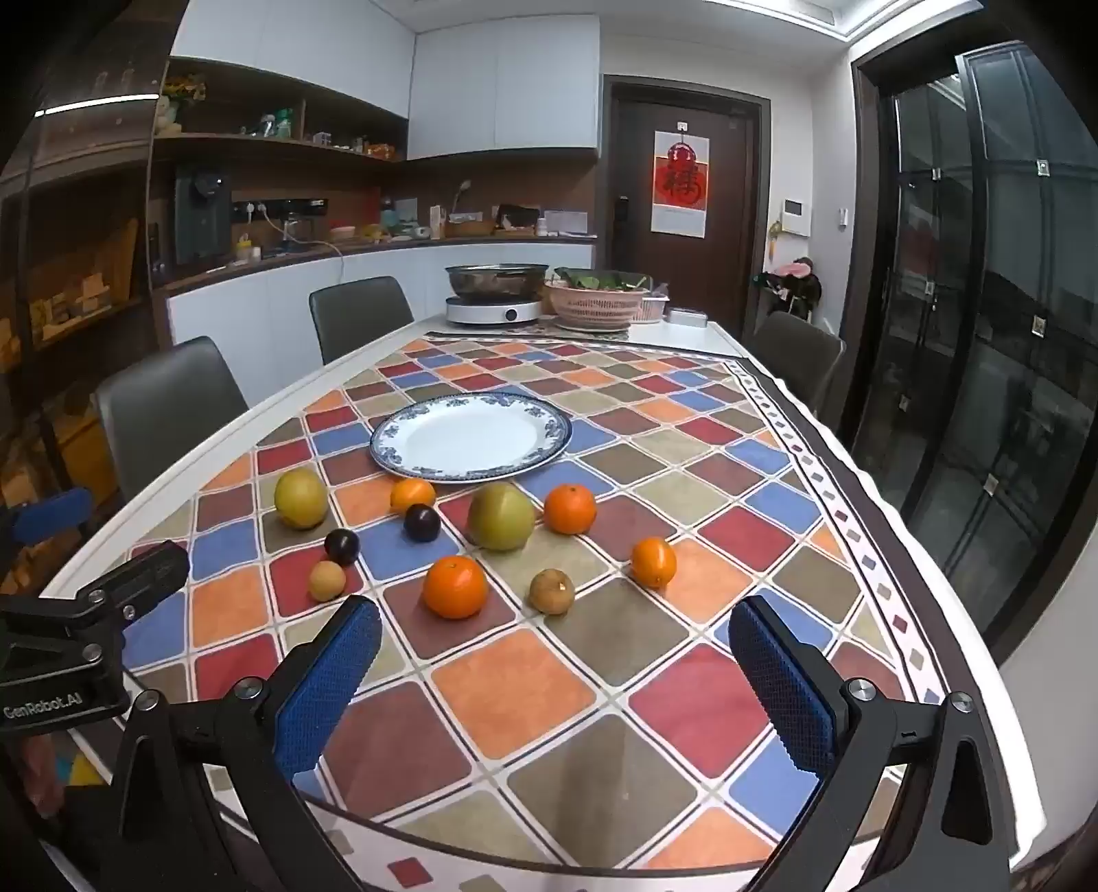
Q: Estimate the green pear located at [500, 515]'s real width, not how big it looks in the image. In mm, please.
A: Around 48mm, I'd say.
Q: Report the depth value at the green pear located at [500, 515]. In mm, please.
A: The camera is 285mm from the green pear located at [500, 515].
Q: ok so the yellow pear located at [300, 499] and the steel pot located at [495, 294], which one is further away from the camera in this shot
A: The more distant is the steel pot.
